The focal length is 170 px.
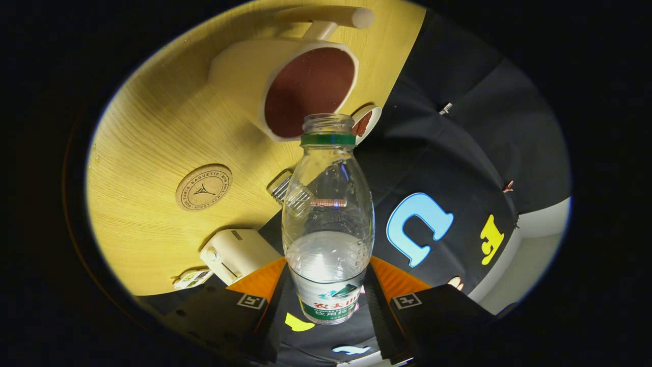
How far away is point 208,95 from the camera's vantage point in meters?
0.112

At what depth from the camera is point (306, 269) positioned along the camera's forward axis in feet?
0.326

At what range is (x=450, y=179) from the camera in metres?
0.702

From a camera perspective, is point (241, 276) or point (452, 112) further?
point (452, 112)

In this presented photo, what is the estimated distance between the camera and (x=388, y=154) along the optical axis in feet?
2.352

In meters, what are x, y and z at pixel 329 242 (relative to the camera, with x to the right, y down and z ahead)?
(-0.001, 0.036, 0.096)

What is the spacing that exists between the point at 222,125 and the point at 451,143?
1010 mm

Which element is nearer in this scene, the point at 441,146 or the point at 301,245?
the point at 301,245

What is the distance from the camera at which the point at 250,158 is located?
27.0 centimetres

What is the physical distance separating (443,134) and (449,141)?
56 millimetres

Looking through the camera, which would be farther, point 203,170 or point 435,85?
point 435,85

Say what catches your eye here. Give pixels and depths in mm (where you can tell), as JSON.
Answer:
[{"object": "bottle", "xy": [329, 214], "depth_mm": 95}, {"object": "cup", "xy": [286, 84]}]

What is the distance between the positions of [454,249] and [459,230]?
0.383 ft

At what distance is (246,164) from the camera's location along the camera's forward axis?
273 mm

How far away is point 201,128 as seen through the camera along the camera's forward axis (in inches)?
5.59

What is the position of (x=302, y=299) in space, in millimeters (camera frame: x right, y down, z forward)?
(-25, 112, 117)

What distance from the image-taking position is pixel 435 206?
2.179 feet

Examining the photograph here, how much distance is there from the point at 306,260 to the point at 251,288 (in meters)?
0.046
